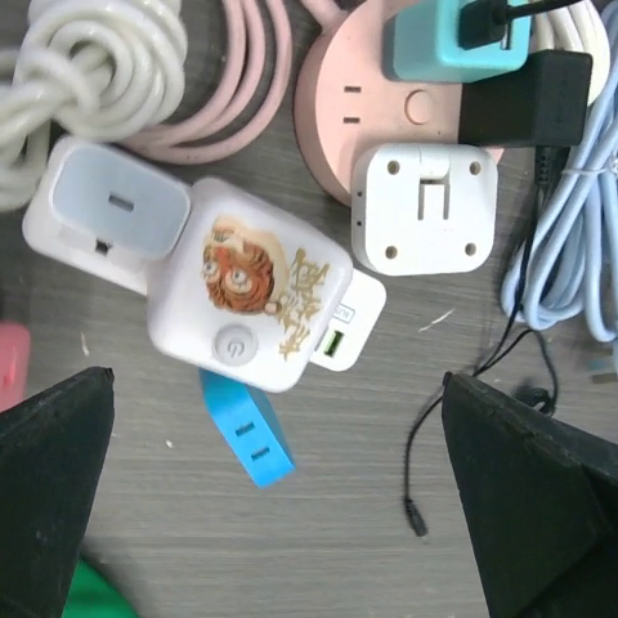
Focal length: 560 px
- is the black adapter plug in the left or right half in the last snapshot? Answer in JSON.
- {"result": "right"}
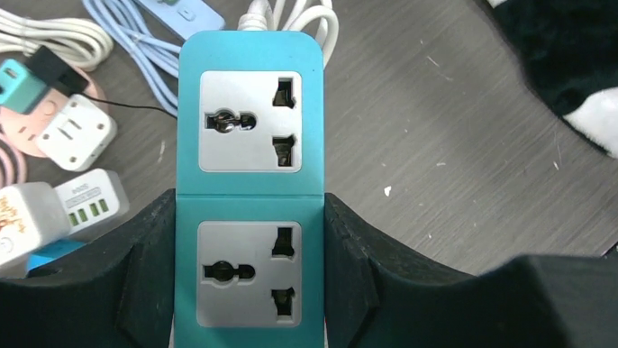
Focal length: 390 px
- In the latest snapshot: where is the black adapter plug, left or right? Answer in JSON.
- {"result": "left"}
